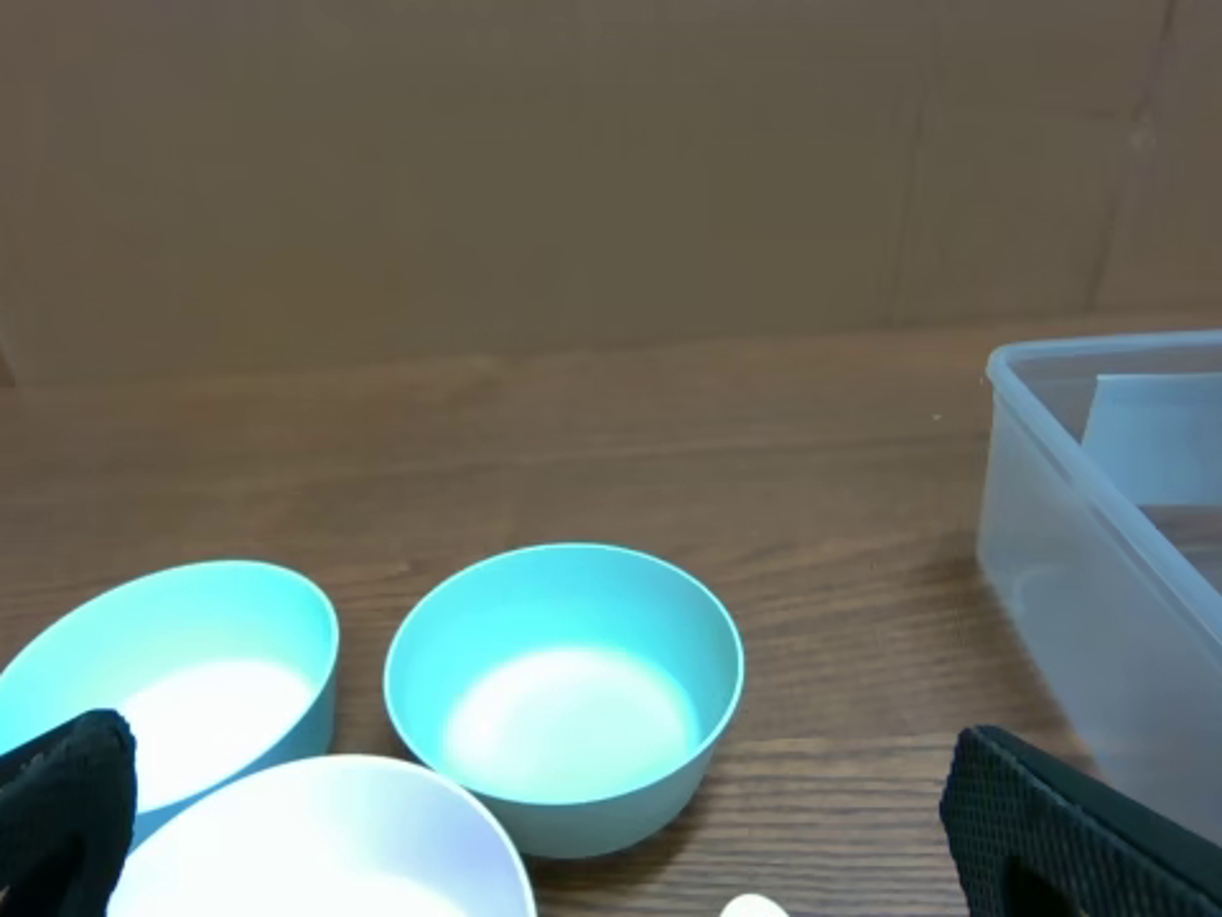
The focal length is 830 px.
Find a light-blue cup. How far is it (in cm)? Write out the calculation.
Position in the image: (563, 661)
Endpoints: (456, 577), (694, 792)
Apparent size = √((694 − 456)² + (792 − 577)²) = 321 px
Actual size ≈ 11.6 cm
Depth = focal length × actual size ÷ apparent size = 830 × 11.6 ÷ 321 = 30.0 cm
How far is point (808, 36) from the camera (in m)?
0.50
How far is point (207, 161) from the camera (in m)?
0.55
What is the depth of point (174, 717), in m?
0.32
